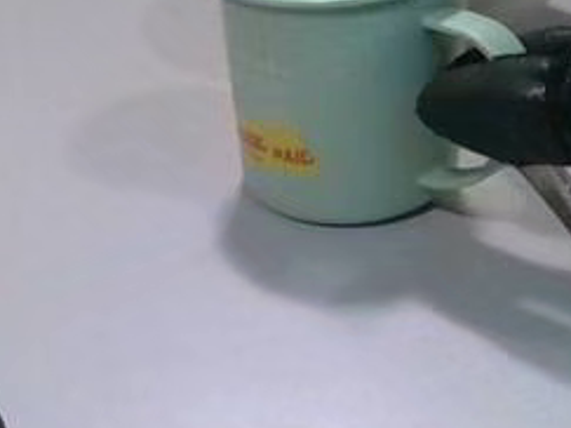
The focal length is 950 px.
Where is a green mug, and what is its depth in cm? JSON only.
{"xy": [344, 15], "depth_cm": 26.9}
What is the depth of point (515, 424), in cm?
25.2
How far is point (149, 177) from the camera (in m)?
0.360
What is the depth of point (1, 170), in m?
0.371
